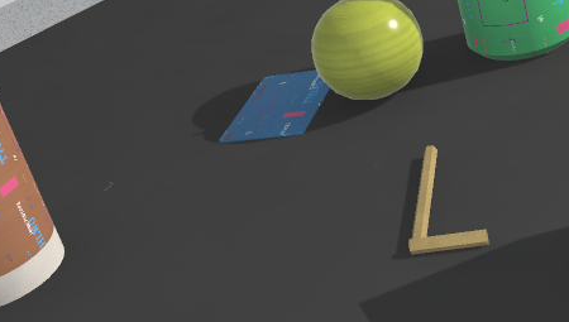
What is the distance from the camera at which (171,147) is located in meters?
0.62

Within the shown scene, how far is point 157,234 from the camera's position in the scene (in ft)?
1.72

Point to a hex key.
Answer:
(424, 214)

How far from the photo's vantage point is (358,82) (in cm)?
56.8

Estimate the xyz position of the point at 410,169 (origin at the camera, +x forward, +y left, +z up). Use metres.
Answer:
(0.510, -0.062, -0.004)

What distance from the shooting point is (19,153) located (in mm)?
509

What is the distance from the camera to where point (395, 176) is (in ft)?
1.67

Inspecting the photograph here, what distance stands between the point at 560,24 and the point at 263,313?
25.4 cm

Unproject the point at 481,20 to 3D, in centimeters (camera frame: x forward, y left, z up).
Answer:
(57.9, -11.0, 7.9)

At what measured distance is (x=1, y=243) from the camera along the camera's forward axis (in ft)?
1.63

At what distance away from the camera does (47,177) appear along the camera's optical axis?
629 mm

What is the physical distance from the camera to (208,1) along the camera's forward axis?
0.86 m
